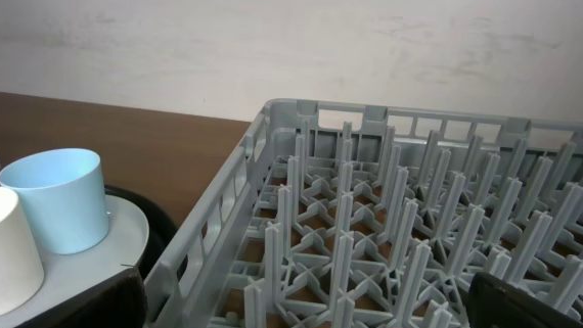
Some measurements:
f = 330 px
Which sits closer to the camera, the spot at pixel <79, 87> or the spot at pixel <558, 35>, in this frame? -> spot at pixel <558, 35>
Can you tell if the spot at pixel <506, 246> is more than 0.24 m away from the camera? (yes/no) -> yes
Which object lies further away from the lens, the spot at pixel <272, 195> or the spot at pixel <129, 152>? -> spot at pixel <129, 152>
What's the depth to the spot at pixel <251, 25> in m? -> 0.581
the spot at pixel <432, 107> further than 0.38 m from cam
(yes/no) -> yes
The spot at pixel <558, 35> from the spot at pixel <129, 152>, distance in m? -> 0.683
